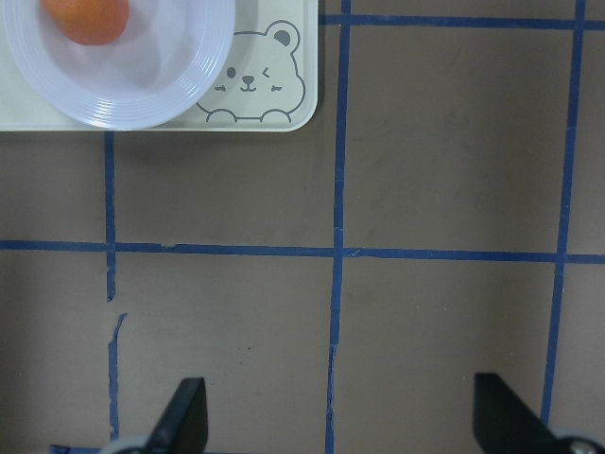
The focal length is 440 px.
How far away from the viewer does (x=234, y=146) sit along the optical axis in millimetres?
458

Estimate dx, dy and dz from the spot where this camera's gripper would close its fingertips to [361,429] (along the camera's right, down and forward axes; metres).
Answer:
(0.050, 0.173, 0.335)

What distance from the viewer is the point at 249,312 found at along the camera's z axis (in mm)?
477

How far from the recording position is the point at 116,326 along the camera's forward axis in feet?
1.568

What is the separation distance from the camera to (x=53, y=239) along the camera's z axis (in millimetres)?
468

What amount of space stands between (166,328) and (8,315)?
0.175 metres

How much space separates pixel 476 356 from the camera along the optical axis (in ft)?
1.585

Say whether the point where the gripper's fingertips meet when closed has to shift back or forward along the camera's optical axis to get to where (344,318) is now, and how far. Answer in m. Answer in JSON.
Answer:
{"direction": "forward", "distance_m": 0.320}

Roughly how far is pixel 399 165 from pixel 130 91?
289 millimetres

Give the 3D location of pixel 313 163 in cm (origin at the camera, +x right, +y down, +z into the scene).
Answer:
(0.5, -6.4, 46.0)

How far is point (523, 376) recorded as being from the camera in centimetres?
48.5

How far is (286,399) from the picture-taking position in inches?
19.30

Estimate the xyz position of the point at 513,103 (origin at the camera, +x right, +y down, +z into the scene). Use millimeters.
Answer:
(213, -125, 451)

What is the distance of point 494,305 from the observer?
476mm

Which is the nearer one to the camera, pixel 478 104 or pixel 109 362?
pixel 478 104

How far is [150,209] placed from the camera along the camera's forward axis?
0.464 m

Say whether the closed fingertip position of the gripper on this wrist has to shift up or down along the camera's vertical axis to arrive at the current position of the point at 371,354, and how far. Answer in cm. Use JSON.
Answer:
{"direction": "down", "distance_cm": 8.4}

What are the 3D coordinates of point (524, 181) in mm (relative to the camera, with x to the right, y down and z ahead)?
(228, -45, 460)

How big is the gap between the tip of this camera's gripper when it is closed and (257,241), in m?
0.319

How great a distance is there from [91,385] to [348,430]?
0.293 m

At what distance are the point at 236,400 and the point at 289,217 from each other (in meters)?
0.215

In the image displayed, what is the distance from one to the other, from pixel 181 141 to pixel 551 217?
40.0 centimetres

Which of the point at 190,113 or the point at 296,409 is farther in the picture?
the point at 296,409

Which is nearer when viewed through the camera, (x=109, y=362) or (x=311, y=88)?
(x=311, y=88)

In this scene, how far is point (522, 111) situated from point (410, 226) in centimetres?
16.5
